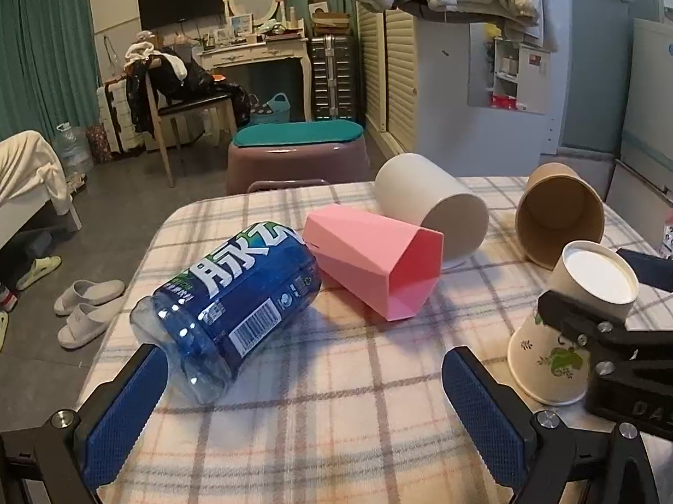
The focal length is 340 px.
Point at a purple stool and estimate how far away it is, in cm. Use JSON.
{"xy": [296, 151], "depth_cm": 68.9}
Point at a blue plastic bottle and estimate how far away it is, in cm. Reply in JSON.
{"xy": [229, 302], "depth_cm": 17.0}
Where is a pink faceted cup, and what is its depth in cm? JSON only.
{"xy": [373, 261], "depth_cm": 19.9}
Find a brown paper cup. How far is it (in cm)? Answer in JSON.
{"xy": [560, 220], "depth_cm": 28.2}
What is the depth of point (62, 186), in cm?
127.4
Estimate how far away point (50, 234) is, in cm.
144.7
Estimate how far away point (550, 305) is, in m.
0.132
